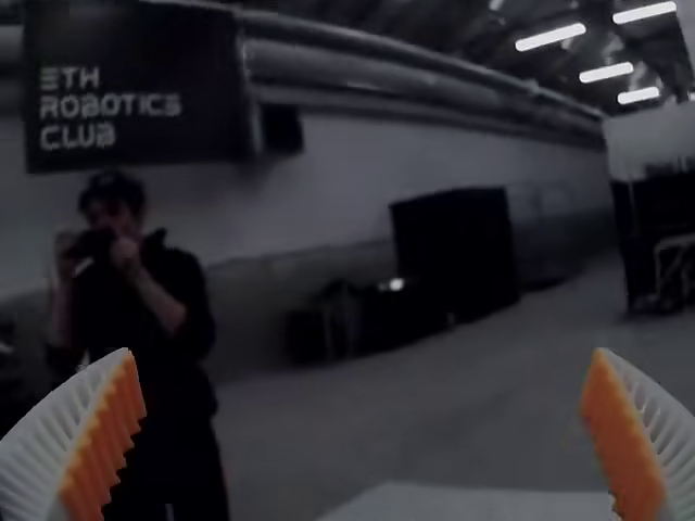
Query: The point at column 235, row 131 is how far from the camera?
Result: The depth is 259 cm.
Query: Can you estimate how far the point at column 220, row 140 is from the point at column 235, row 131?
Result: Best guess: 8 cm.
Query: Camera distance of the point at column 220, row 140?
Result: Around 255 cm.
